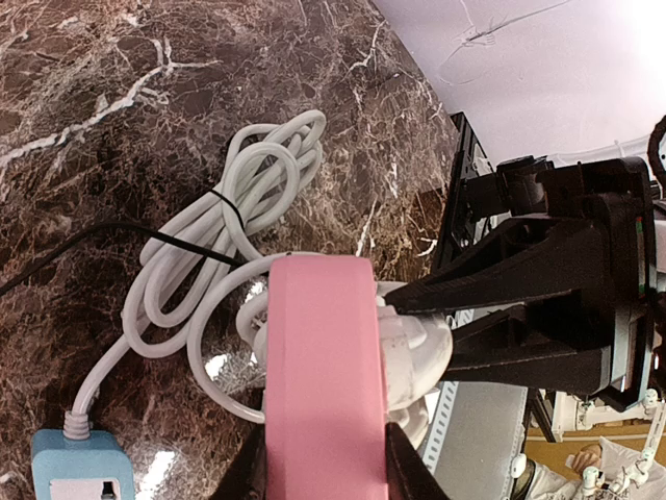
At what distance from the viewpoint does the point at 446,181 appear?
1.610 feet

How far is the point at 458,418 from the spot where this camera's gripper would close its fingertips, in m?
0.393

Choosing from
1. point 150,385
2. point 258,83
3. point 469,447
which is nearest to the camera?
point 150,385

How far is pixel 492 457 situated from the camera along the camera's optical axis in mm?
489

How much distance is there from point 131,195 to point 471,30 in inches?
23.29

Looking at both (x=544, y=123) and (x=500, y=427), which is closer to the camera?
(x=500, y=427)

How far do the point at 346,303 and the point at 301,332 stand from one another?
0.014 m

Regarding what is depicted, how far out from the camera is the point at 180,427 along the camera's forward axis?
0.177 metres

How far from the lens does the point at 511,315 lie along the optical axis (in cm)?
14.7

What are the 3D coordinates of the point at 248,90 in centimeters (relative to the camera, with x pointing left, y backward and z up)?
(5.9, -25.5, 12.6)

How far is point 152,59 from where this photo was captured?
0.198 metres

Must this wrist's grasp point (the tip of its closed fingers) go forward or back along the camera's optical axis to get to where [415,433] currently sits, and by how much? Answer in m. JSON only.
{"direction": "forward", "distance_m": 0.032}

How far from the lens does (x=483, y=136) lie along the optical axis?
656 millimetres

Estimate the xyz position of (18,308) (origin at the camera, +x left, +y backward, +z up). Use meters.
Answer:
(0.148, -0.127, -0.028)

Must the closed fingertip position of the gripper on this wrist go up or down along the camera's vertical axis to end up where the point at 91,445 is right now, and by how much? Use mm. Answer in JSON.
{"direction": "down", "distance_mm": 32}

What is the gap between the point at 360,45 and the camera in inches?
15.49

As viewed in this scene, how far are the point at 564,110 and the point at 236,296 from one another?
0.672 metres

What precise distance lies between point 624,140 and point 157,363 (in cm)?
82.4

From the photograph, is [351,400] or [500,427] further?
[500,427]

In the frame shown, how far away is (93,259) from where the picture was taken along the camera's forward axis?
0.527 feet

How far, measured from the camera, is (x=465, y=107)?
620 mm

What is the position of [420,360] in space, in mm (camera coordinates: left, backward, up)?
(-29, -102, -33)

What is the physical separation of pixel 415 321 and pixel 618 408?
10.3cm

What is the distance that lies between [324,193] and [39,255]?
0.718 ft

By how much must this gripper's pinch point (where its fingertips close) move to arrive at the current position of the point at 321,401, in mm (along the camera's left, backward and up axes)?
(3, 10, 18)

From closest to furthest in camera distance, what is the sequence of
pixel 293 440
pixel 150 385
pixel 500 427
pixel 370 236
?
1. pixel 293 440
2. pixel 150 385
3. pixel 370 236
4. pixel 500 427
